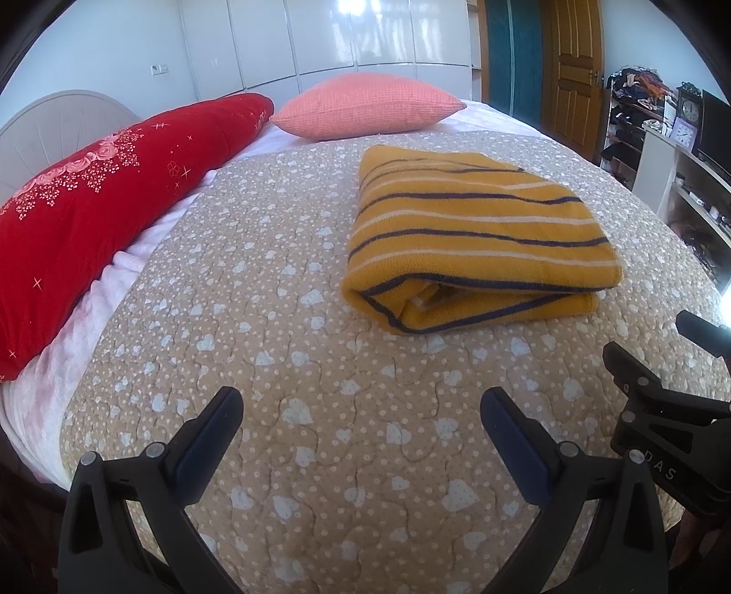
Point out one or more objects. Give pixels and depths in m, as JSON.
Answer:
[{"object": "beige quilt", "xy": [283, 292], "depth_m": 0.231}]

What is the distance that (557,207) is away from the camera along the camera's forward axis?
0.576 feet

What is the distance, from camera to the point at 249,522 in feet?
0.351

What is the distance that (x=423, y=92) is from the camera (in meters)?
0.456

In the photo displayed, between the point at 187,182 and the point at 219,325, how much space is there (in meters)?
0.426

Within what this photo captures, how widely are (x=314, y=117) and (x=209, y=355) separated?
53.0 cm

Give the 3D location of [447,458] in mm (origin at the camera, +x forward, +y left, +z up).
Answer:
(127, -44, -79)

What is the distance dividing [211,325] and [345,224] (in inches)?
6.66

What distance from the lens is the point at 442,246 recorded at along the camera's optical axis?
0.161m

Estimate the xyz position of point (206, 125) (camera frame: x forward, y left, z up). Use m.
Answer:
(0.484, 0.364, 0.423)

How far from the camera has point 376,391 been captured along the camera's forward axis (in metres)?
0.159

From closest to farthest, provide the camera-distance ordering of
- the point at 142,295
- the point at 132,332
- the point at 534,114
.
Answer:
1. the point at 132,332
2. the point at 142,295
3. the point at 534,114

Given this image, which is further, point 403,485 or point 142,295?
point 142,295

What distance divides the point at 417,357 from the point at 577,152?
2.930 m

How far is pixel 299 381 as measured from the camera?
17.0 cm

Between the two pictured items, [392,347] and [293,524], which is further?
[392,347]

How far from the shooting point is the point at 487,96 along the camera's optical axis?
2.018m

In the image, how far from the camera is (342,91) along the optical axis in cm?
47.3
